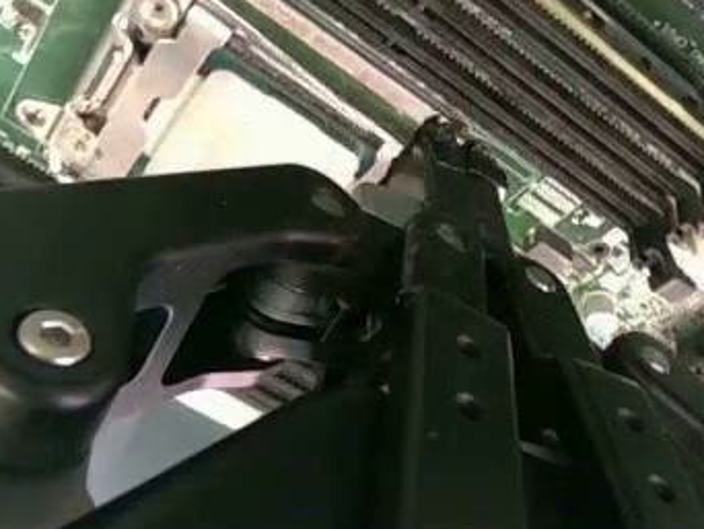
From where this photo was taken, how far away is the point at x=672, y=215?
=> 17.4 cm
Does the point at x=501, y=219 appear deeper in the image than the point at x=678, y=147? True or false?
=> False
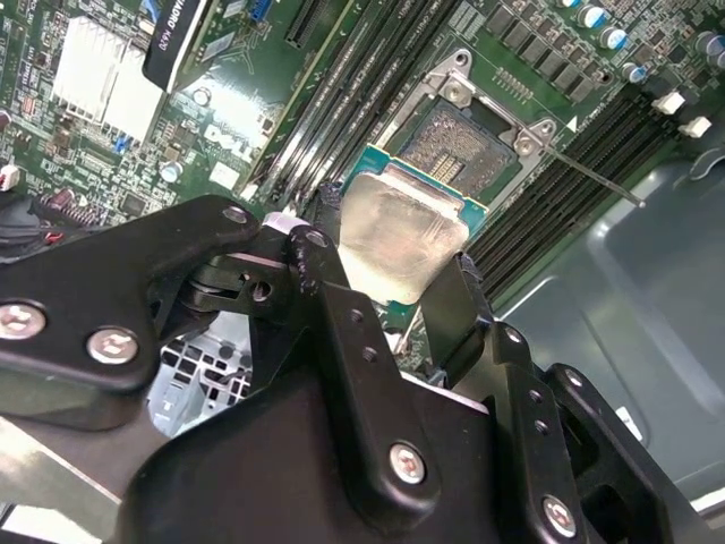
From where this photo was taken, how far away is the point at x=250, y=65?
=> 20.8 cm
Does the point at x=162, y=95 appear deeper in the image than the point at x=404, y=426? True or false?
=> True
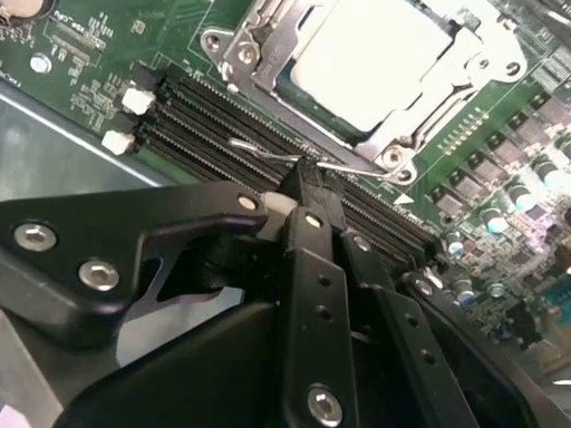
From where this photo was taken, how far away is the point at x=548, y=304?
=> 22.2 cm
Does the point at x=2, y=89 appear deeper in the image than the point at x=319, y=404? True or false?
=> True
